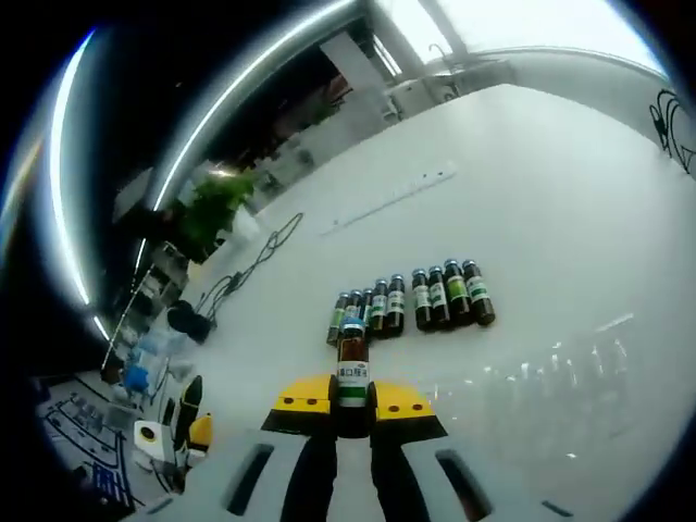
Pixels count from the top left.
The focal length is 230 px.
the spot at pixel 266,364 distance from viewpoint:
31.0 centimetres.
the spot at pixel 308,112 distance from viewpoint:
348.9 centimetres.
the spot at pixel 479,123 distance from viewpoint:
42.8 centimetres.
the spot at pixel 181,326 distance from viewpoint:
48.2 centimetres.
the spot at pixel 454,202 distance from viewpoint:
30.5 centimetres.
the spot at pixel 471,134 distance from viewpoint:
41.2 centimetres.
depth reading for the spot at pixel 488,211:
25.5 centimetres.
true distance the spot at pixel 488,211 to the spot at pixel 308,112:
442.4 centimetres.
